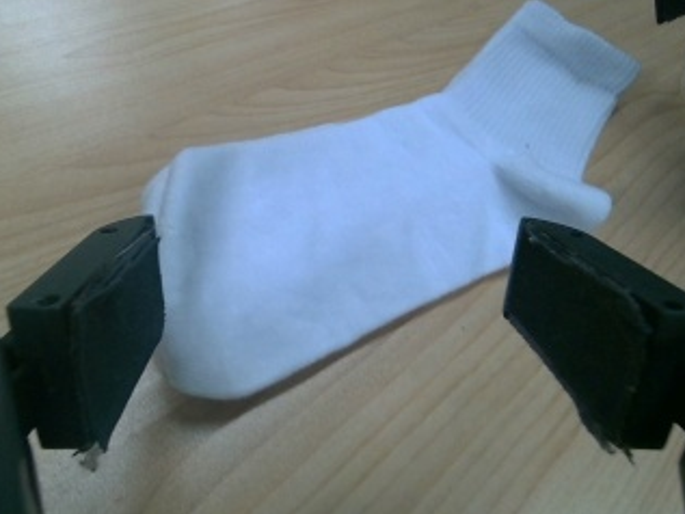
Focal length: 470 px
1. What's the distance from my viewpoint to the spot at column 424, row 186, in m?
Roughly 0.188 m from the viewpoint.
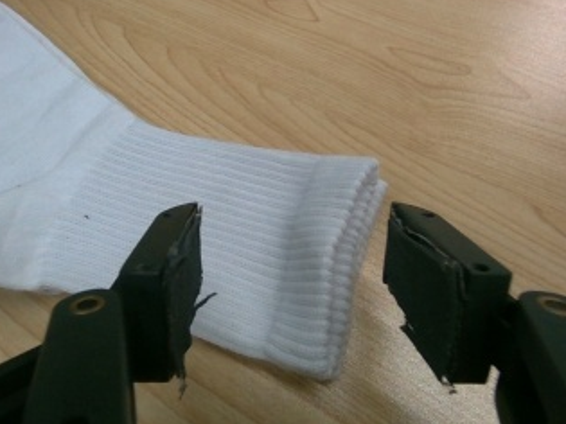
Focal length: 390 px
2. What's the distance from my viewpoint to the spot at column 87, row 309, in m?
Roughly 0.063 m from the viewpoint.
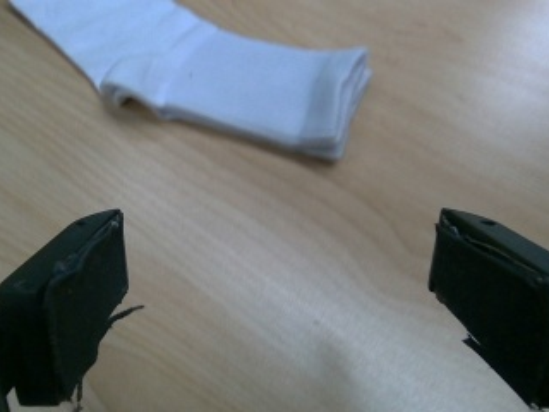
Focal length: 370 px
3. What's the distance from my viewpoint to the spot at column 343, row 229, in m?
Roughly 0.186 m from the viewpoint.
